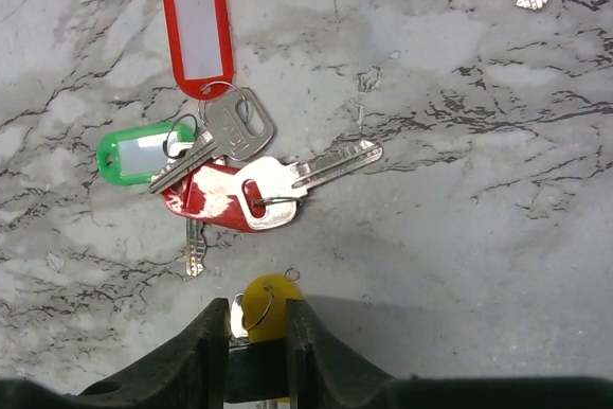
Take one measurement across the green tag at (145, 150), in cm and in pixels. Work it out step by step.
True size: about 2.1 cm
Opposite edges: (141, 127), (151, 178)
Size in pixels = sqrt((151 - 141)^2 + (178 - 127)^2) = 52 px
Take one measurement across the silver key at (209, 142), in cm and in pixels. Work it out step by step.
True size: about 5.1 cm
Opposite edges: (152, 179), (264, 109)
Size in pixels = sqrt((264 - 152)^2 + (179 - 109)^2) = 132 px
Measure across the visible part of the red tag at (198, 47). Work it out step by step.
True size: about 2.3 cm
Opposite edges: (170, 51), (231, 43)
Size in pixels = sqrt((231 - 170)^2 + (51 - 43)^2) = 62 px
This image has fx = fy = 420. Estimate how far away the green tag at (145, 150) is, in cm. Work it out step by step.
Distance = focal length * true size / size in pixels = 420 * 2.1 / 52 = 17.0 cm
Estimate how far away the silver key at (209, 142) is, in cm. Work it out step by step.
Distance = focal length * true size / size in pixels = 420 * 5.1 / 132 = 16.2 cm
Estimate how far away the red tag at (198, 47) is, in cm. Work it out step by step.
Distance = focal length * true size / size in pixels = 420 * 2.3 / 62 = 15.6 cm
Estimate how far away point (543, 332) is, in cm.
12.7
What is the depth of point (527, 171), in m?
0.123
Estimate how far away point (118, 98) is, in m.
0.173
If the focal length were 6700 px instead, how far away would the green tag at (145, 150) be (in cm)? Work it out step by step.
Distance = focal length * true size / size in pixels = 6700 * 2.1 / 52 = 270.6 cm
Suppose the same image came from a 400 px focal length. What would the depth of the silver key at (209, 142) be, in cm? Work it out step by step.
Distance = focal length * true size / size in pixels = 400 * 5.1 / 132 = 15.5 cm
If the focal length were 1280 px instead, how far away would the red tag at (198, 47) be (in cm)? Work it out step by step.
Distance = focal length * true size / size in pixels = 1280 * 2.3 / 62 = 47.5 cm
